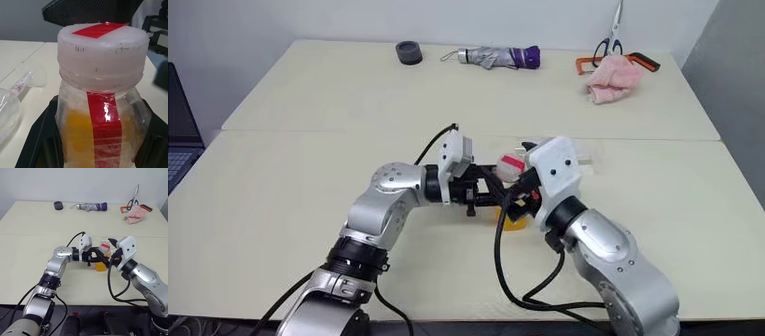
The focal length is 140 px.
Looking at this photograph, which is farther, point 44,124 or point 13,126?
point 13,126

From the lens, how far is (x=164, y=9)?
0.101m

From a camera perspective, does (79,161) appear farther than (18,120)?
No

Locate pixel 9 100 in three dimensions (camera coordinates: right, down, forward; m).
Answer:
(-0.119, 0.026, 0.219)

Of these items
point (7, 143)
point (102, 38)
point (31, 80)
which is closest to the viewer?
point (102, 38)

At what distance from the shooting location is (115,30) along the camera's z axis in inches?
2.56

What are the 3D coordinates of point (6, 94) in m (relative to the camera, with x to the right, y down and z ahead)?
(-0.123, 0.017, 0.218)

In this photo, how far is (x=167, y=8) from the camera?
100 millimetres

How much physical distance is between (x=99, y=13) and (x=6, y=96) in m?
0.196

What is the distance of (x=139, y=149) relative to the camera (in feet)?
0.211

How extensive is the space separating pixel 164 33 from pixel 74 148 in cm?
9.8

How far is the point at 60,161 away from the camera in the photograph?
65mm

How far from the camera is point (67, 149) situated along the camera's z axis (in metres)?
0.063

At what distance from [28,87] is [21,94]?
2.5cm

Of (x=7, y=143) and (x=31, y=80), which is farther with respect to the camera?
(x=31, y=80)

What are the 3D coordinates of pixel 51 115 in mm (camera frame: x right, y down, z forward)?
(-16, 15, 68)

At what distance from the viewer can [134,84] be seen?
2.46 inches

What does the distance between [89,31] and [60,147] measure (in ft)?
0.179

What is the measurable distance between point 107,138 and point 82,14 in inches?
2.88

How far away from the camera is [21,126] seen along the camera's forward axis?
0.230m

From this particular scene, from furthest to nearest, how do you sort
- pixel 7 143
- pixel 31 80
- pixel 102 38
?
pixel 31 80 → pixel 7 143 → pixel 102 38

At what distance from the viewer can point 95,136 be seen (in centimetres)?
5.7

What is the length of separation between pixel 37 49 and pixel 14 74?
0.198m
